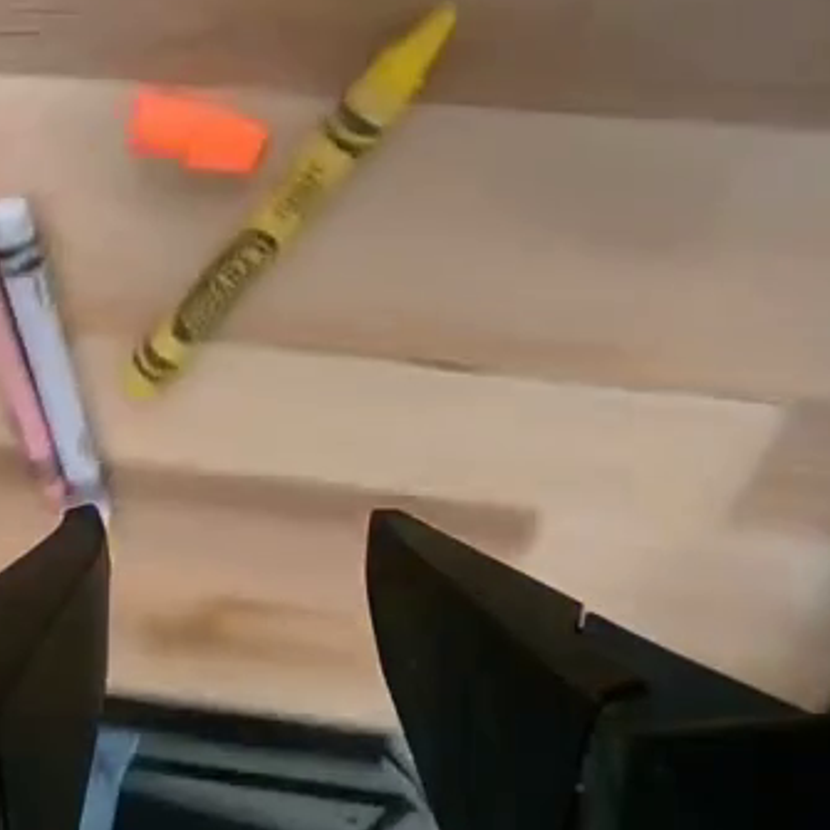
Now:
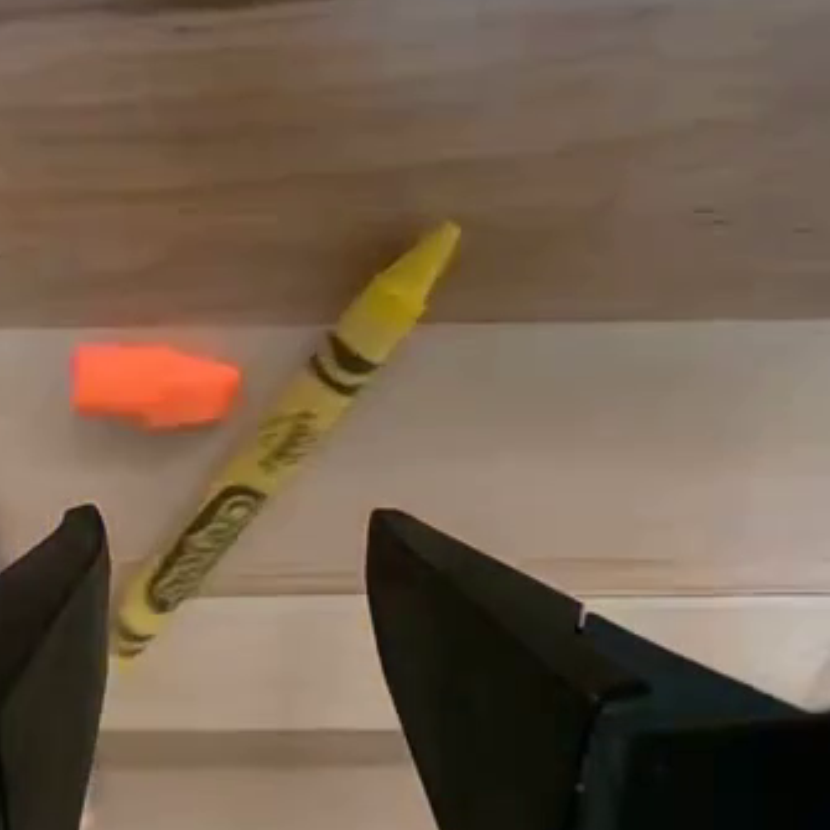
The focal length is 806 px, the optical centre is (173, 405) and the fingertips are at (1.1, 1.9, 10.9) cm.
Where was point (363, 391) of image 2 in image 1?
[367, 153]
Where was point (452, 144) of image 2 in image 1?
out of view
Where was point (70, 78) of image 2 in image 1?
out of view
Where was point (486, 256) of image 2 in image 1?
[479, 40]
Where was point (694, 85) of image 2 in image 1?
out of view
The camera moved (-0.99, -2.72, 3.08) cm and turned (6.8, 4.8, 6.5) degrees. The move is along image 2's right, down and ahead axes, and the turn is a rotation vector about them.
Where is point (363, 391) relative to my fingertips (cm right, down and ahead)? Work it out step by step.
Same point in image 1: (367, 153)
Lens distortion: small
Without the rotation = (367, 153) rotated by (-6.8, -4.8, -6.5) degrees = (269, 242)
Parallax in y = 242 − 391 = -149 px
Pixels from centre = 242 − 405 = -163 px
Depth = (focal length × move down − pixels from centre × move ahead) / parallax = (806 × (-2.72) − (-163) × 3.08) / (-149) = (-2192.32 − (-502.04)) / (-149) = -1690.28 / (-149) = 11.3 cm
Right of the camera = (x − centre x) × depth / focal length = (363 − 173) × 11.3 / 806 = 2.7 cm
Down from the camera = (y − centre y) × depth / focal length = (391 − 405) × 11.3 / 806 = -0.2 cm
From the fingertips = (right, down, depth) − fingertips = (2.7, -0.2, 11.3) − (1.1, 1.9, 10.9) = (1.6, -2.1, 0.4) cm
If I closed now, would that point be between the fingertips? maybe
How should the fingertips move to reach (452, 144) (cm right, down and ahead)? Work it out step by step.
Same point in image 1: out of view, so can't triangulate
Depth ≈ 10.0 cm
Right of the camera = (x − centre x) × depth / focal length = (452 − 173) × 10.0 / 806 = 3.5 cm
Down from the camera = (y − centre y) × depth / focal length = (144 − 405) × 10.0 / 806 = -3.2 cm
From the fingertips = (right, down, depth) − fingertips = (3.5, -3.2, 10.0) − (1.1, 1.9, 10.9) = (2.4, -5.1, -0.9) cm
If I closed now, would that point be between the fingertips? no
